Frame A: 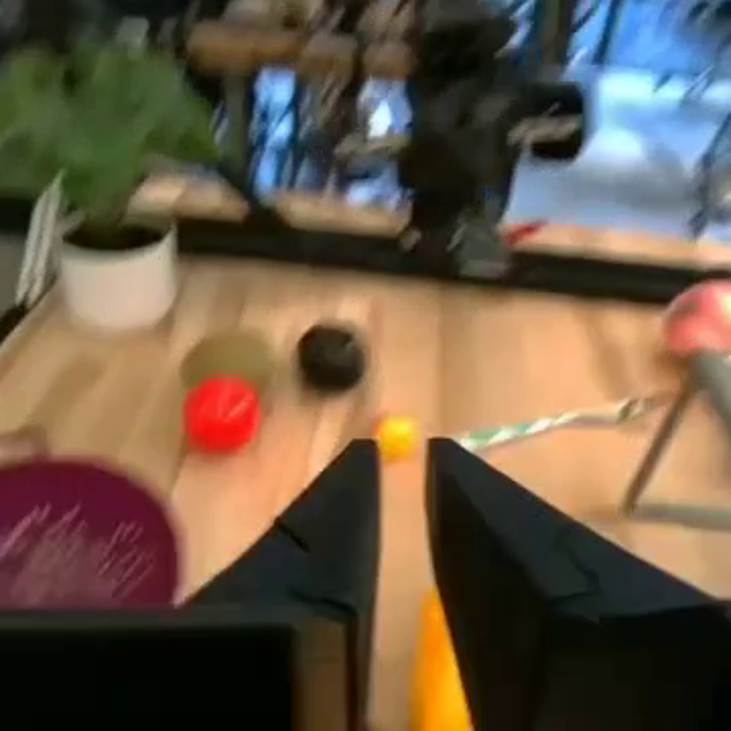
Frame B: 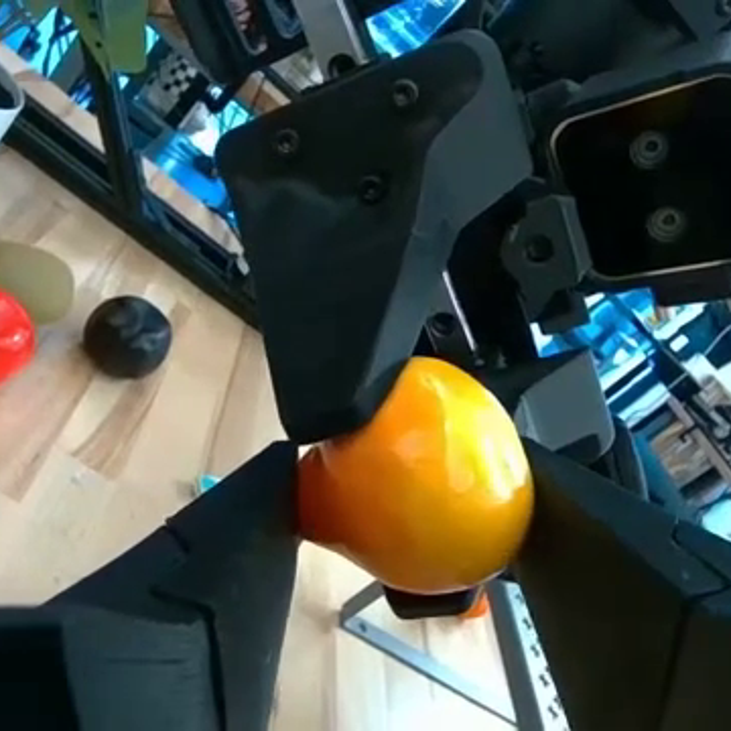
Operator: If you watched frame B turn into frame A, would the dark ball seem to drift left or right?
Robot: right
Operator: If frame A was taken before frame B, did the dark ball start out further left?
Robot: no
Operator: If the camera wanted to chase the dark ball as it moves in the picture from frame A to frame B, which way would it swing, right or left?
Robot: left
